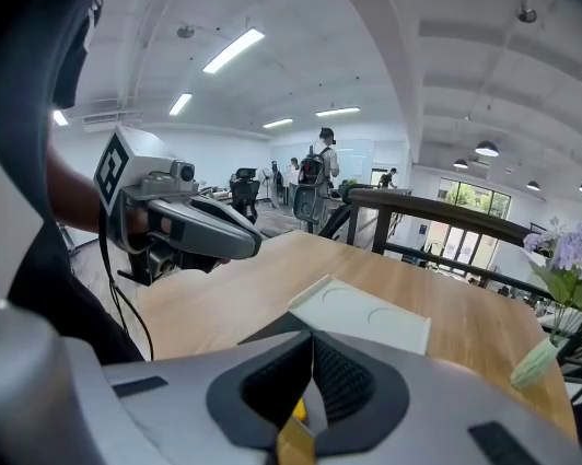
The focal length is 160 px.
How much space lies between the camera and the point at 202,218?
5.50 inches

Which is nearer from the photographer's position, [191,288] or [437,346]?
[437,346]

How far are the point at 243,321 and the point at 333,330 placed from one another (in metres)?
0.214

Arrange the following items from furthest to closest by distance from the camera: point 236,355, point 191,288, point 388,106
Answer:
point 388,106 → point 191,288 → point 236,355

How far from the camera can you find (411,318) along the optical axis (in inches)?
9.16

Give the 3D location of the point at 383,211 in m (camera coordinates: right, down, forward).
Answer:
(0.413, -0.101, 0.673)

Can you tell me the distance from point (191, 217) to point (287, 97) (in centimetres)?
547.1

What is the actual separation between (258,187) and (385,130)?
414.2cm

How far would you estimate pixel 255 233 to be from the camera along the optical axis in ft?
0.515

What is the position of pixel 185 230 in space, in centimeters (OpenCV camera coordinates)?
(-9.0, -0.3, 13.1)

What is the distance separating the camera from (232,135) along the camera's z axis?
5289mm

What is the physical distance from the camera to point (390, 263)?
58.4cm

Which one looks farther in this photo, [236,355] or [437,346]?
[437,346]

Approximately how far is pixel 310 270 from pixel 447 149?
6708 millimetres

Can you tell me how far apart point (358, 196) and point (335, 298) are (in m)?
0.567

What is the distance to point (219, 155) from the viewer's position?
16.927ft

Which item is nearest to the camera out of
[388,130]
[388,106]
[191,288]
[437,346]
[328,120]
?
[437,346]

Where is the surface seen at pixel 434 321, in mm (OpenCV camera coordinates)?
(362, 221, 288)

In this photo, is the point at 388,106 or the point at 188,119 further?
the point at 188,119

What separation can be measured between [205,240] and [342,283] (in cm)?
31.1

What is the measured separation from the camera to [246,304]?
15.68 inches

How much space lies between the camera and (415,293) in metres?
0.397

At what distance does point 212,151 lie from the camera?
4983 mm
